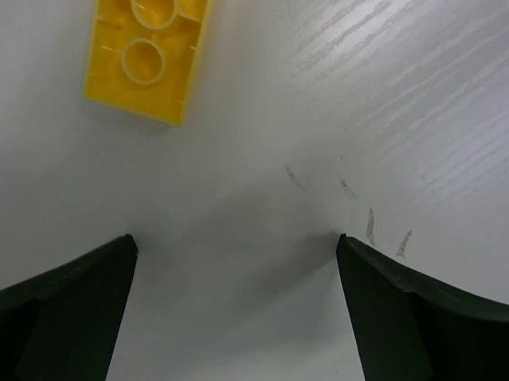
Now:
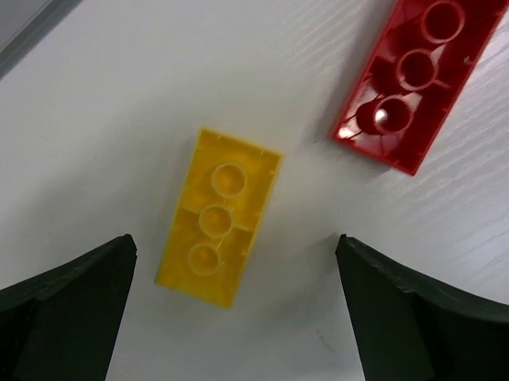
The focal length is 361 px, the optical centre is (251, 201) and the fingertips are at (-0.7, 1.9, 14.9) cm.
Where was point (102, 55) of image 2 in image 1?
out of view
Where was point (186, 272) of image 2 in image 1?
[122, 81]
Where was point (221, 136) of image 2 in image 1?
out of view
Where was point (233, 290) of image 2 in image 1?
[182, 100]
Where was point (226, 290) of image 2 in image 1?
[174, 102]
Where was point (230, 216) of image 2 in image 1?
out of view
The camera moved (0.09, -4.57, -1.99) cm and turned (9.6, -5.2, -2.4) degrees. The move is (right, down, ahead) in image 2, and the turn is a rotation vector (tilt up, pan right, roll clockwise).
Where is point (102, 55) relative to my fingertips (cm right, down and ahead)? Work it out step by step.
Same point in image 1: out of view, so can't triangulate
Depth ≈ 14.2 cm
Right of the camera = (x - centre x) · depth / focal length = (102 - 251) · 14.2 / 361 = -5.9 cm
Down from the camera = (y - centre y) · depth / focal length = (55 - 201) · 14.2 / 361 = -5.7 cm
Offset = (right, down, depth) - fingertips = (-5.9, -5.7, 14.2) - (-0.7, 1.9, 14.9) = (-5.2, -7.6, -0.7) cm
Between the fingers? no
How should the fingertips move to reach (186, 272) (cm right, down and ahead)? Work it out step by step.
Same point in image 1: (122, 81)
Lens distortion: small
Without the rotation = (122, 81) rotated by (-9.6, 5.2, 2.4) degrees = (166, 143)
Disparity in y = 143 - 272 = -129 px
Pixels from centre = 143 - 201 = -58 px
Depth = (focal length · move down - pixels from centre · move ahead) / disparity = (361 · (-4.57) - (-58) · (-1.99)) / (-129) = (-1649.77 - 115.42) / (-129) = -1765.19 / (-129) = 13.7 cm
Right of the camera = (x - centre x) · depth / focal length = (186 - 251) · 13.7 / 361 = -2.5 cm
Down from the camera = (y - centre y) · depth / focal length = (272 - 201) · 13.7 / 361 = 2.7 cm
Offset = (right, down, depth) - fingertips = (-2.5, 2.7, 13.7) - (-0.7, 1.9, 14.9) = (-1.8, 0.8, -1.2) cm
Between the fingers? yes
